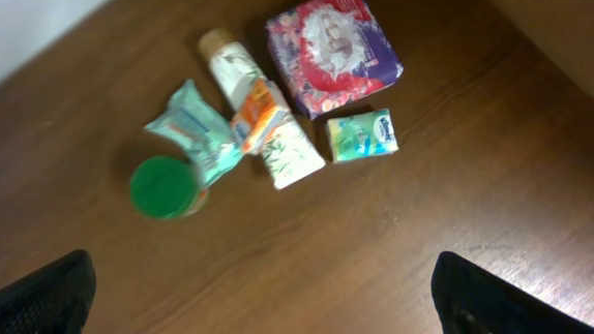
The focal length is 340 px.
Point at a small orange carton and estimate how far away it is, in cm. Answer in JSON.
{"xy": [264, 110], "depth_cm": 36.4}
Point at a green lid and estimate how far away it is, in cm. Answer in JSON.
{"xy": [165, 188], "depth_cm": 35.5}
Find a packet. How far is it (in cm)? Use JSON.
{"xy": [190, 123], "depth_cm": 41.6}
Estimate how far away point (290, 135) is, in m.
0.396
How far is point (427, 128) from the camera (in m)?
0.422
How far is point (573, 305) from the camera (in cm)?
37.4
